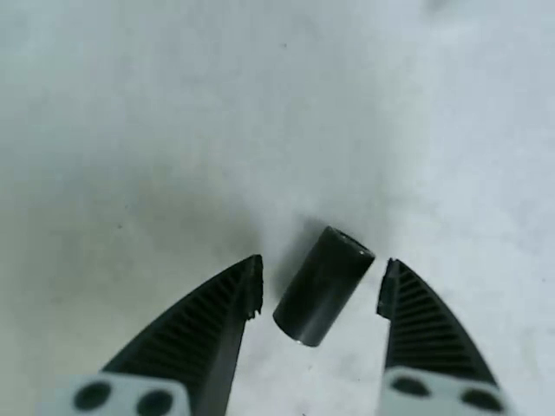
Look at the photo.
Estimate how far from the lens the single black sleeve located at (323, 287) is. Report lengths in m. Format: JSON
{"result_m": 0.119}
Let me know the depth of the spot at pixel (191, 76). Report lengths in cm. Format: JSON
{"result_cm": 11.5}
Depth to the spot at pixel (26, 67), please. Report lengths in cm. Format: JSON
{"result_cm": 11.1}
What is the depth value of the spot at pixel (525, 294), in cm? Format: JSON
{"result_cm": 13.9}
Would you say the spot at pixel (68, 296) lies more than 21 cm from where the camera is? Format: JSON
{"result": false}
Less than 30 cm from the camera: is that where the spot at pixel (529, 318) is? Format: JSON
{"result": true}
